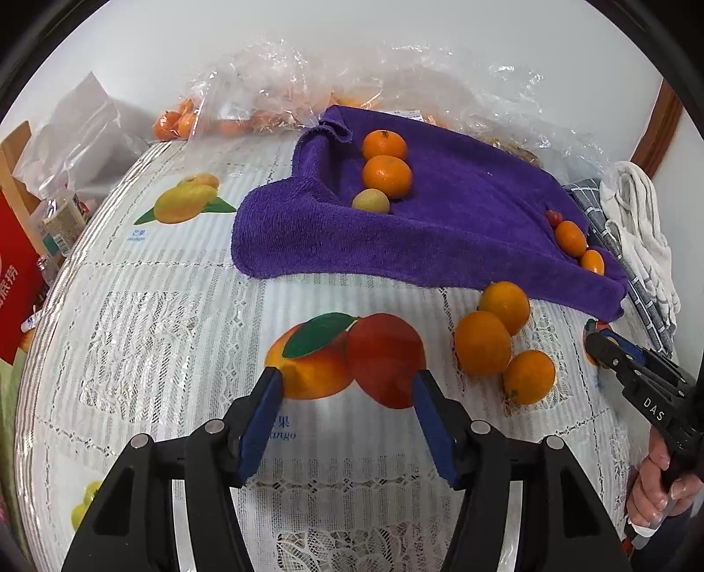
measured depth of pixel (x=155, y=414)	98mm
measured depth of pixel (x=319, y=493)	95mm
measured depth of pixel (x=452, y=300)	163mm
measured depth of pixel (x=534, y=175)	269mm
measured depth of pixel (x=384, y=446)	111mm
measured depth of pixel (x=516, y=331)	139mm
